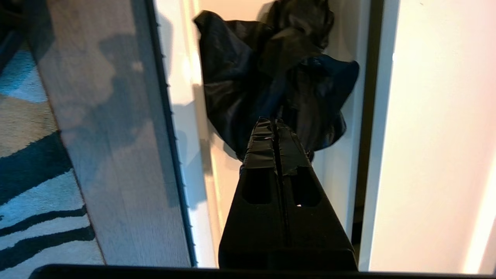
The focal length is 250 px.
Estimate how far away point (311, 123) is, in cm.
27.7
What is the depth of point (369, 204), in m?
0.289
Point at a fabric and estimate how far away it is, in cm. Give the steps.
Position in the image: (272, 78)
Edge pixels: (204, 91), (358, 69)
Size in pixels = √((358 - 204)² + (91 - 69)²) = 156 px
True size ≈ 16.3 cm
Depth = focal length · true size / size in pixels = 250 · 16.3 / 156 = 26.1 cm
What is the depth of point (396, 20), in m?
0.221
